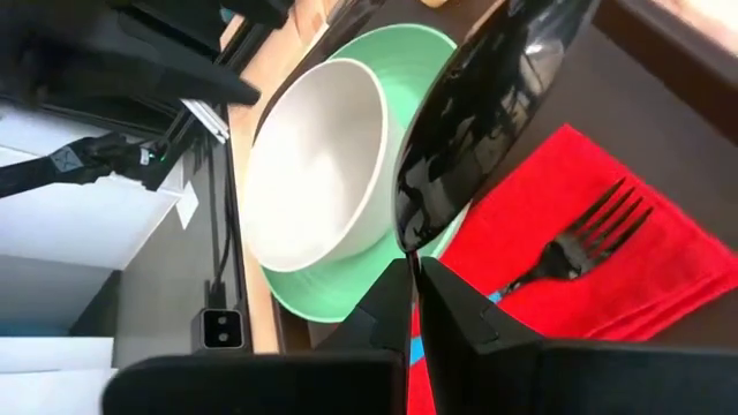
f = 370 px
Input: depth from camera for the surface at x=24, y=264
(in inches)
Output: About 120.0 inches from the camera.
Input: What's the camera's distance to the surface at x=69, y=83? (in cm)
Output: Roughly 13.3 centimetres from the viewpoint.
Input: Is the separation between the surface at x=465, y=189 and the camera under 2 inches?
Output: No
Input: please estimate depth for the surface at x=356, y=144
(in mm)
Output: The camera is 343 millimetres from the surface at x=356, y=144.
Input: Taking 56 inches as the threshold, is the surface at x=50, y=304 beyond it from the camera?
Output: Yes
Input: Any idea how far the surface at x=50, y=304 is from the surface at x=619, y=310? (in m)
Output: Roughly 4.567 metres in a straight line.
